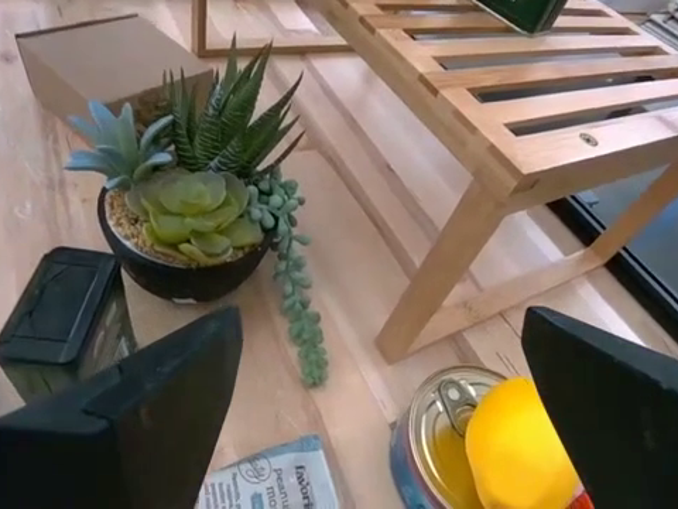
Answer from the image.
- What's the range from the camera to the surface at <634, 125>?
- ~23.6 centimeters.
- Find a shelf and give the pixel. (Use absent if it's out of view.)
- <558, 105>
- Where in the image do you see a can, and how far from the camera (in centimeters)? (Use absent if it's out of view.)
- <438, 423>, 24.3 centimeters
